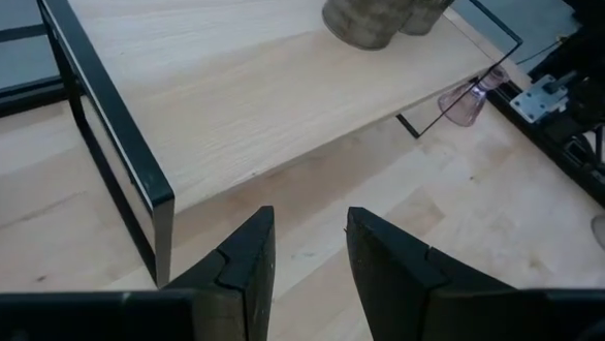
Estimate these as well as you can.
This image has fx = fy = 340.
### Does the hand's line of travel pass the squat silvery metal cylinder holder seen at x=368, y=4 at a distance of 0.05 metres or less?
no

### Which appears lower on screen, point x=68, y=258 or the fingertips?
point x=68, y=258

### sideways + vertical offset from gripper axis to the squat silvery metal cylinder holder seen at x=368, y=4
6.7 centimetres to the right, then 8.2 centimetres up

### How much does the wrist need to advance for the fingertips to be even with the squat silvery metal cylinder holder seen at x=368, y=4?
21.7 centimetres

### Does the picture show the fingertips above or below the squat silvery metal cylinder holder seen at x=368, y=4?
below

